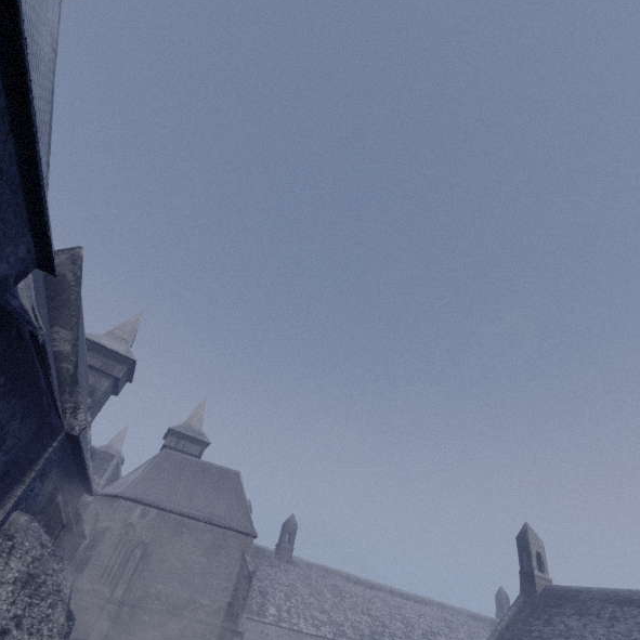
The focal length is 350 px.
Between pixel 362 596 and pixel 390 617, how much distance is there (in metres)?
3.76

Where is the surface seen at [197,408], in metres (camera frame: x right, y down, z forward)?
(-13.52, 9.91, 38.77)

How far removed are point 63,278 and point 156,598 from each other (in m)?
21.0

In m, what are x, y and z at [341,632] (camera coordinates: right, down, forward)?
(2.26, 31.76, 34.80)

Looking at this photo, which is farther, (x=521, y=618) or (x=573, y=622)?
(x=521, y=618)

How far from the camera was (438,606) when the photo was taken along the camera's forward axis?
1806 inches

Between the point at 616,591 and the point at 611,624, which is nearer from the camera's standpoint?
the point at 611,624

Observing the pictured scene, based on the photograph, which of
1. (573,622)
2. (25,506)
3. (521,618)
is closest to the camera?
(25,506)

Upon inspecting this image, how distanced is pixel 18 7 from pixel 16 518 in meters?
12.7

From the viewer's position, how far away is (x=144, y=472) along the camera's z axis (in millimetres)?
27251

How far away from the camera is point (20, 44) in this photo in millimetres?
3450

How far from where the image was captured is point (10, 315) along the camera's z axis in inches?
271

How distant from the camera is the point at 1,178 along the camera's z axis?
14.1 feet

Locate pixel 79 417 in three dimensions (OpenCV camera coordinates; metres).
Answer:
(-7.93, 3.24, 11.65)

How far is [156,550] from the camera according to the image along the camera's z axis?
77.3 feet

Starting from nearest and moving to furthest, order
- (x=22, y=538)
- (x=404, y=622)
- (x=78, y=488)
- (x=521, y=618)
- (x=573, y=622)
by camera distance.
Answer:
(x=22, y=538) → (x=78, y=488) → (x=573, y=622) → (x=521, y=618) → (x=404, y=622)

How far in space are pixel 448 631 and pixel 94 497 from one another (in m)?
44.6

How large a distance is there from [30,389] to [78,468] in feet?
28.4

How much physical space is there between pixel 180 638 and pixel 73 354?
20268mm

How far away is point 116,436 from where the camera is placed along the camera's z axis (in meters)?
51.3

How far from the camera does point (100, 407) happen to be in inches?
1001

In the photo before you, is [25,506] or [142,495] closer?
[25,506]

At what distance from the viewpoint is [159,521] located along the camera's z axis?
24.5 metres
